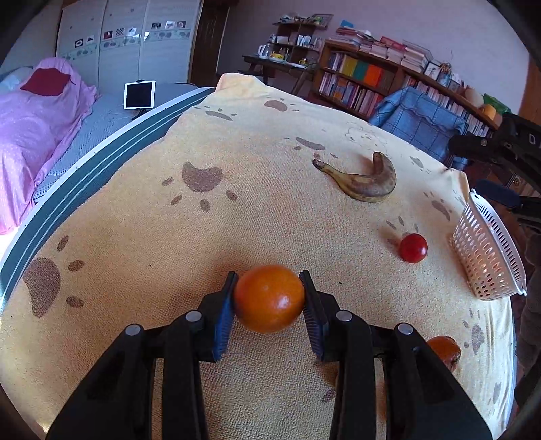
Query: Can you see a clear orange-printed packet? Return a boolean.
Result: False
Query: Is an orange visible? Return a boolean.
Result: True
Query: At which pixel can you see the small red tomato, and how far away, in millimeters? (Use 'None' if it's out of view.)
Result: (413,248), 162 millimetres
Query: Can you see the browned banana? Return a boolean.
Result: True
